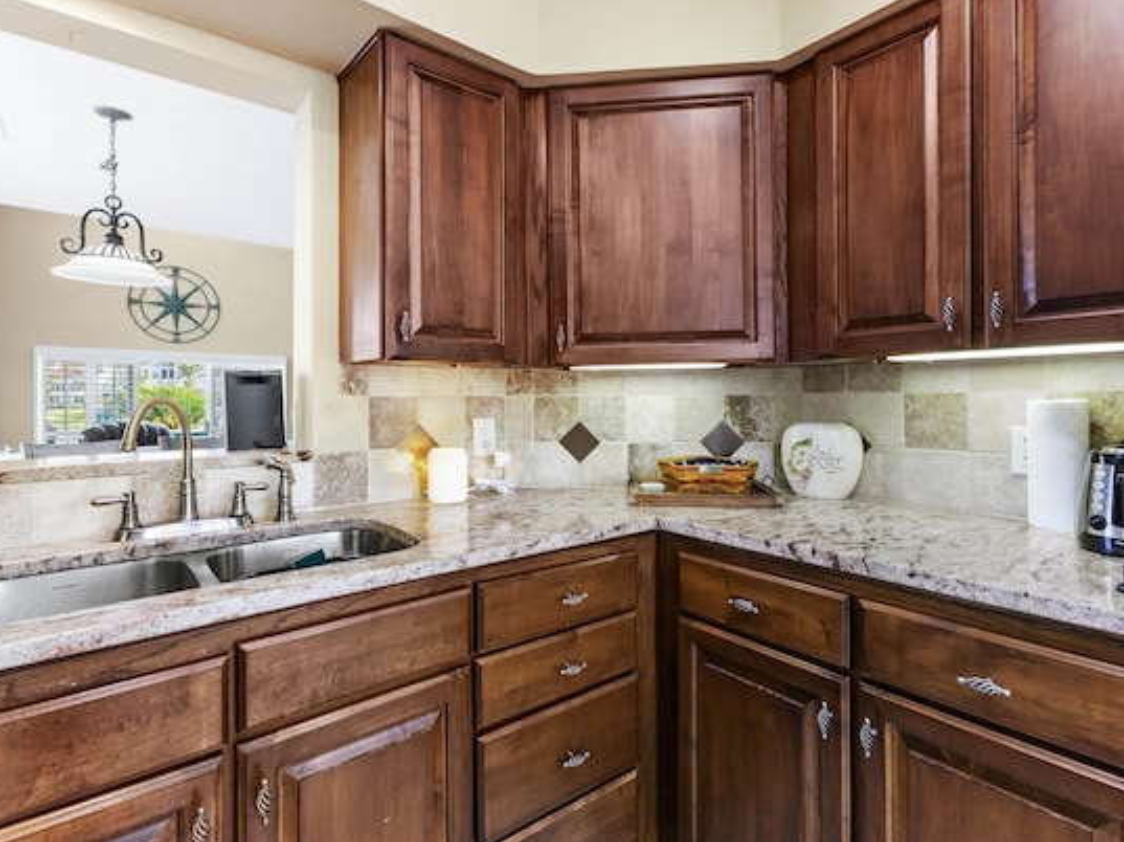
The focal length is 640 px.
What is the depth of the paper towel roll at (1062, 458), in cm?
139.1
